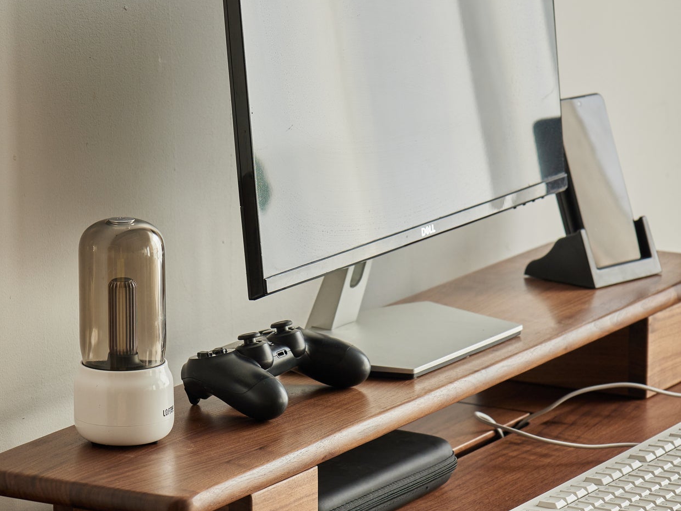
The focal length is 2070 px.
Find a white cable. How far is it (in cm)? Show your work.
Pixel: (552, 442)
Edges: (474, 414), (637, 444)
Span in pixels = sqrt((637 - 474)**2 + (444 - 414)**2) = 166 px
Real span ~ 15.4 cm
Distance = focal length * real span / span in pixels = 2070 * 15.4 / 166 = 192.0 cm
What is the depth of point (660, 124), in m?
2.690
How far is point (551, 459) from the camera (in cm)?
180.3
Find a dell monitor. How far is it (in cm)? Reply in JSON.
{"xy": [391, 83], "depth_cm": 178.2}
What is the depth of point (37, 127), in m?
1.645
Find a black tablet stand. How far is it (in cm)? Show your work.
Pixel: (583, 264)
Edges: (526, 267), (658, 255)
Span in pixels = sqrt((658 - 526)**2 + (267 - 255)**2) = 133 px
Real span ~ 13.2 cm
Distance = focal length * real span / span in pixels = 2070 * 13.2 / 133 = 205.4 cm
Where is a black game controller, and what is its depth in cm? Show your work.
Pixel: (268, 363)
Edges: (183, 382), (363, 355)
Span in pixels = sqrt((363 - 183)**2 + (382 - 355)**2) = 182 px
Real span ~ 14.3 cm
Distance = focal length * real span / span in pixels = 2070 * 14.3 / 182 = 162.6 cm
